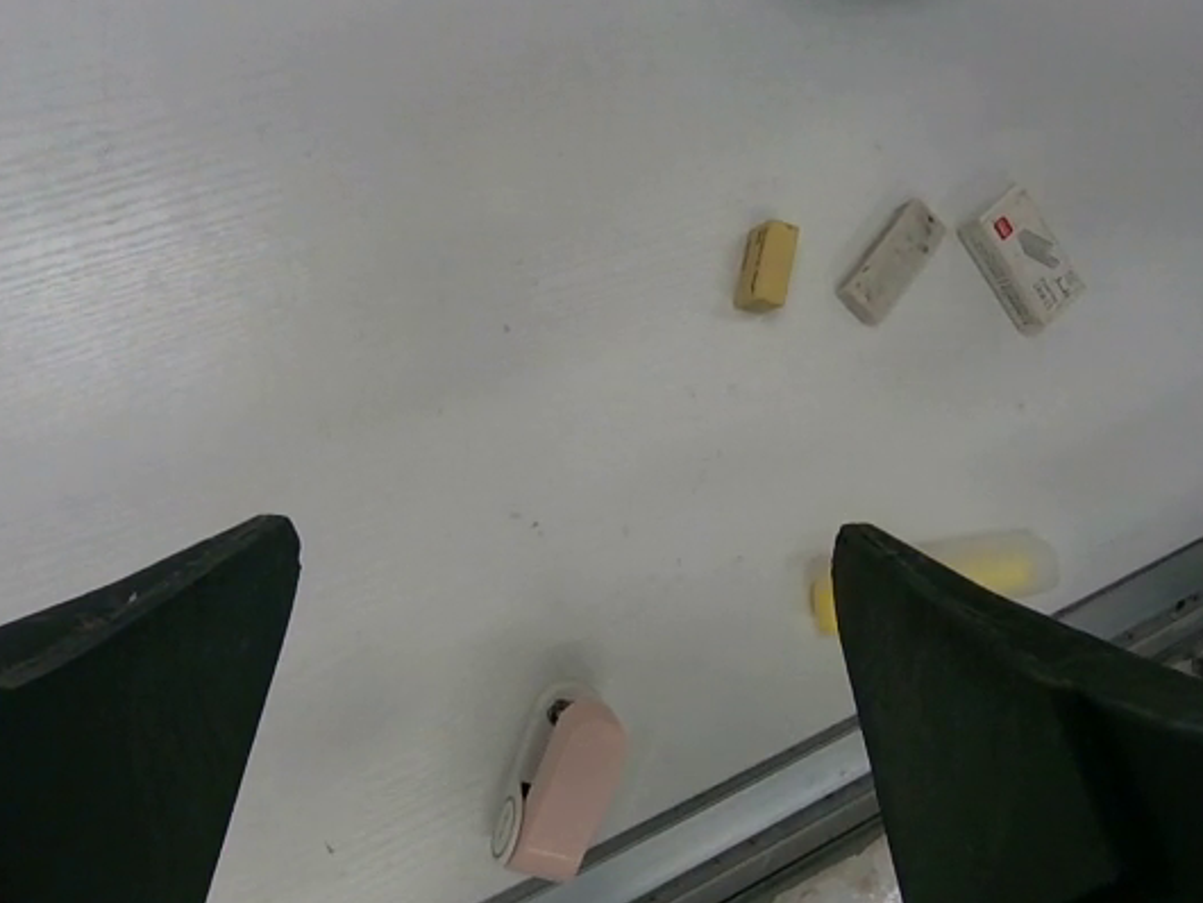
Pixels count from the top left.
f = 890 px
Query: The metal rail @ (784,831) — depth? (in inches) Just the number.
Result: 13.9
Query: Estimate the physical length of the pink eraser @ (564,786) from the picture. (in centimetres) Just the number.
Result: 6.2
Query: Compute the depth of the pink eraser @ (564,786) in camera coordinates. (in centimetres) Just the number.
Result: 29.1
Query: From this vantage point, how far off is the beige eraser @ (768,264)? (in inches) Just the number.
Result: 13.3
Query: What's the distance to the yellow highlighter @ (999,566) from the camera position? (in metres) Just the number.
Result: 0.377
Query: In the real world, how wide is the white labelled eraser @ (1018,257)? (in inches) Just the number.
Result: 1.4
